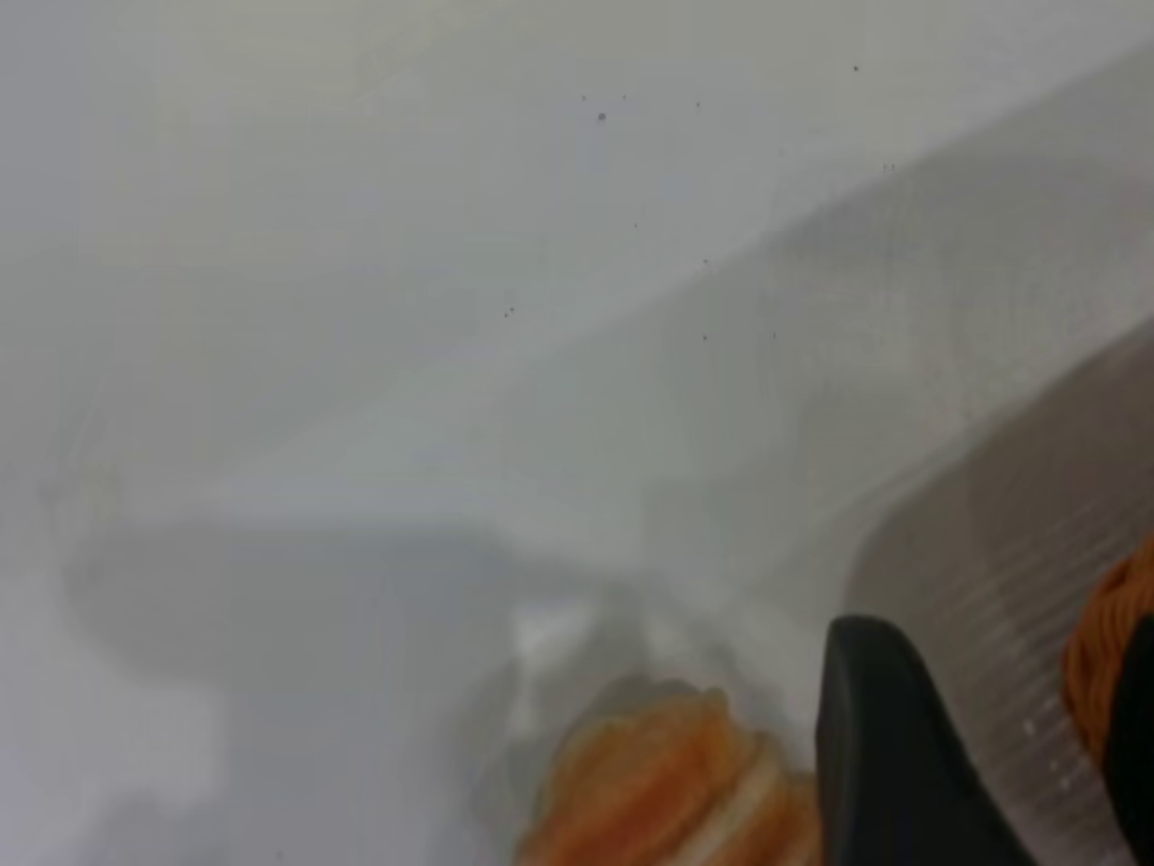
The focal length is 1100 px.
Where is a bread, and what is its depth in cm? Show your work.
Position in the image: (659, 785)
Edge pixels: (547, 778), (797, 778)
Size in the image = 797 − 547 = 250 px
Physical size ≈ 5.2 cm
Distance from the camera = focal length × physical size / size in the image = 1100 × 5.2 / 250 = 22.9 cm
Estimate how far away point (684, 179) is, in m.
0.283
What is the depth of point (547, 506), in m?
0.261
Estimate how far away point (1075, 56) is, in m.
0.314
